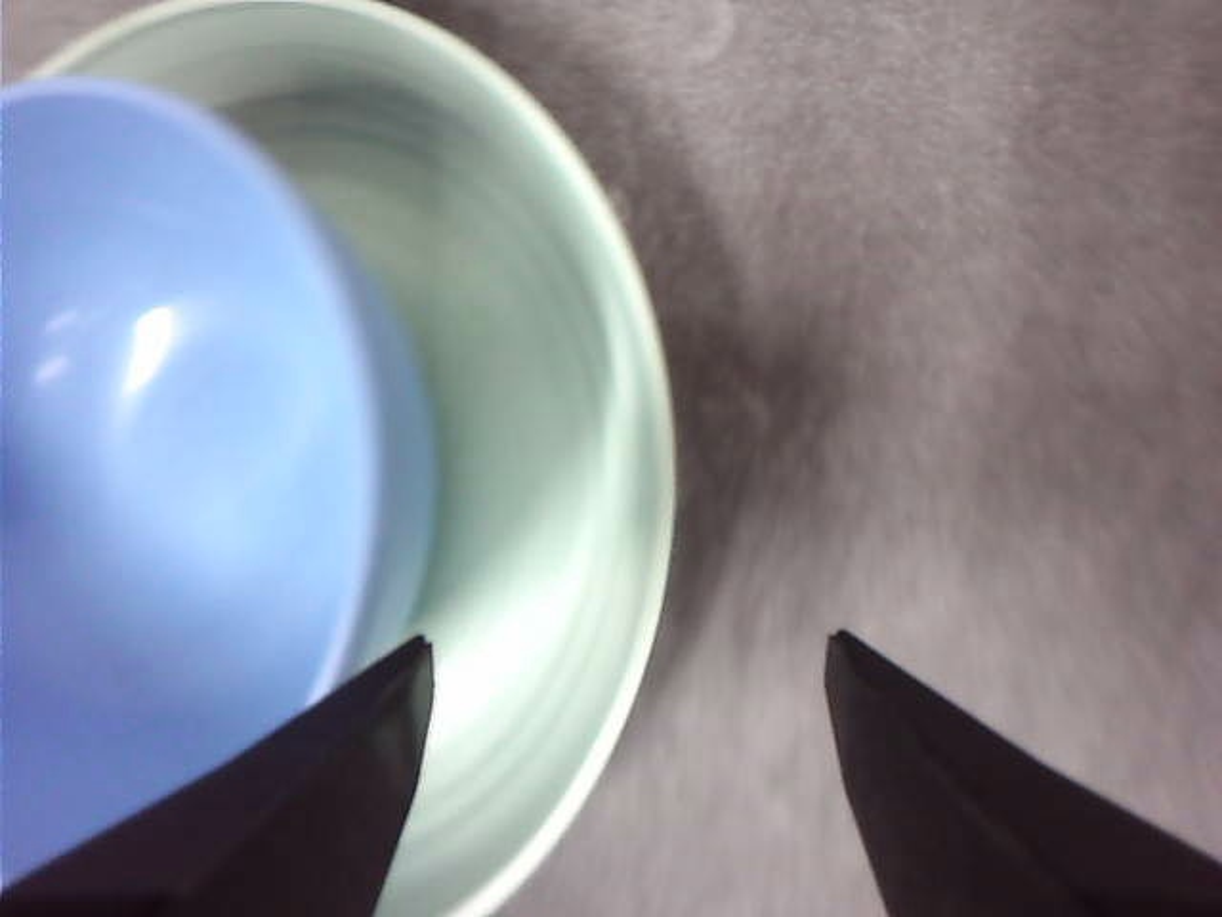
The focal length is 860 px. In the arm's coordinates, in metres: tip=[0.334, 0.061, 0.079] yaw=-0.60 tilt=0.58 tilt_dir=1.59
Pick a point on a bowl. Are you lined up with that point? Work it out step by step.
Bowl: at (153, 442)
Going straight down, the gripper lands at: (719, 628)
Offset right in the image ≈ -0.134 m
Offset up in the image ≈ 0.039 m
Image right, in the arm's axes = (cos(yaw), sin(yaw)) = (cos(-0.60), sin(-0.60)) = (0.825, -0.565)
Image up, in the arm's axes = (-sin(yaw), cos(yaw)) = (0.565, 0.825)
Move = offset right · image right + offset up · image up = -0.134 · (0.825, -0.565) + 0.039 · (0.565, 0.825) = (-0.089, 0.108) m
Target = tip + move = (0.334, 0.061) + (-0.089, 0.108) = (0.245, 0.169) m
Length of the move = √((-0.089)² + 0.108²) = 0.140 m
Lined up (within 0.02 m)? 0.140 ≥ 0.02, so no
